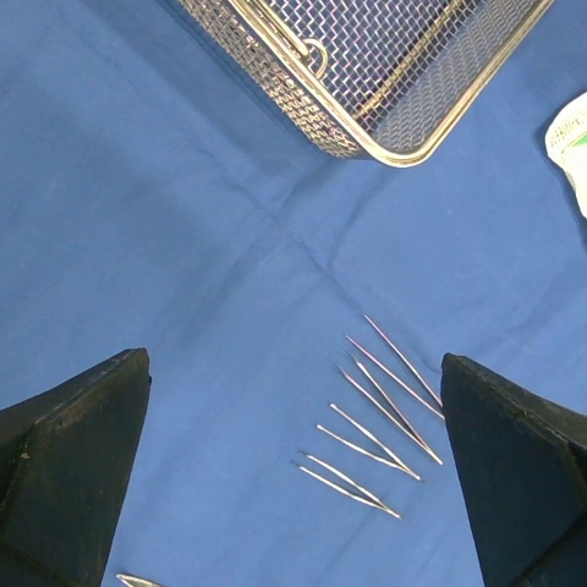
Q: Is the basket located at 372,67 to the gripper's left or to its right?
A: Right
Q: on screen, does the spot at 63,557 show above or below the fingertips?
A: Below
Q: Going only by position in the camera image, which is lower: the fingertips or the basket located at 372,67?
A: The fingertips
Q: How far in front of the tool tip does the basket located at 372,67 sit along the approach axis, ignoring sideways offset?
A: 21.9 centimeters
